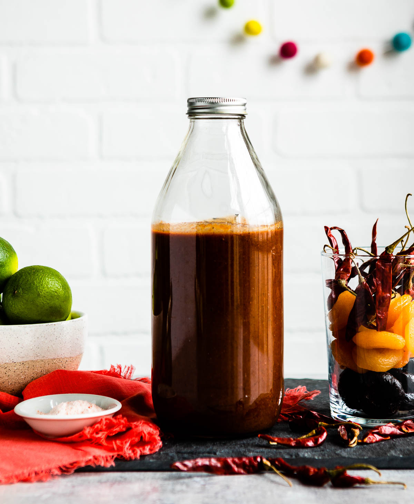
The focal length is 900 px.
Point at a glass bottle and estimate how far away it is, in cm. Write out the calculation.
Pixel: (217, 282)
Edges: (217, 97), (217, 433)
Size in the image = 433 - 97 = 336 px
Physical size ~ 24.4 cm
Distance = focal length * physical size / size in the image = 900 * 24.4 / 336 = 65.4 cm
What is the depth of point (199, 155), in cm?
66.9
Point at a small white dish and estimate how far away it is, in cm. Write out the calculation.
Pixel: (63, 420)
Edges: (16, 414), (120, 408)
Size in the image = sqrt((120 - 16)**2 + (414 - 408)**2) = 104 px
Physical size ~ 7.4 cm
Distance = focal length * physical size / size in the image = 900 * 7.4 / 104 = 64.0 cm
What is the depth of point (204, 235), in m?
0.646
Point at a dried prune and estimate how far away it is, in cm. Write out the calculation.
Pixel: (381, 395)
Edges: (380, 418), (381, 373)
Size in the image = sqrt((381 - 380)**2 + (418 - 373)**2) = 45 px
Physical size ~ 3.3 cm
Distance = focal length * physical size / size in the image = 900 * 3.3 / 45 = 66.0 cm
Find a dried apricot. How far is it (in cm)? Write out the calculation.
Pixel: (378, 340)
Edges: (352, 338), (405, 341)
Size in the image = sqrt((405 - 352)**2 + (341 - 338)**2) = 53 px
Physical size ~ 3.8 cm
Distance = focal length * physical size / size in the image = 900 * 3.8 / 53 = 64.5 cm
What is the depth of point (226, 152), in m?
0.668
